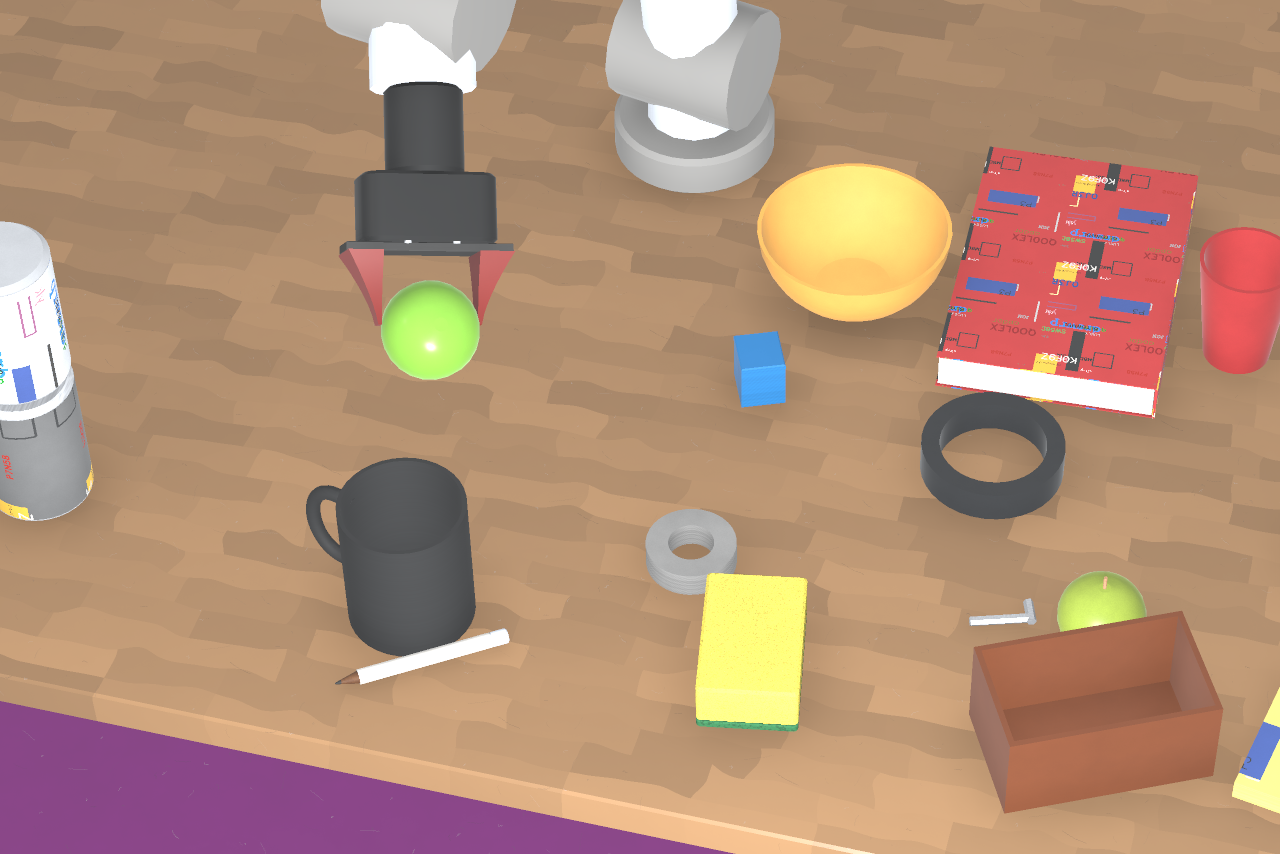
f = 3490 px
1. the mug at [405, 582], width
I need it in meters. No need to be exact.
0.1 metres.
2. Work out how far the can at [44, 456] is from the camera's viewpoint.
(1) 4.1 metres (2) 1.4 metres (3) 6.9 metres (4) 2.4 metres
4
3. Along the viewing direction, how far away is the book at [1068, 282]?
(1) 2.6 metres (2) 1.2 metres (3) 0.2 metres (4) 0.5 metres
1
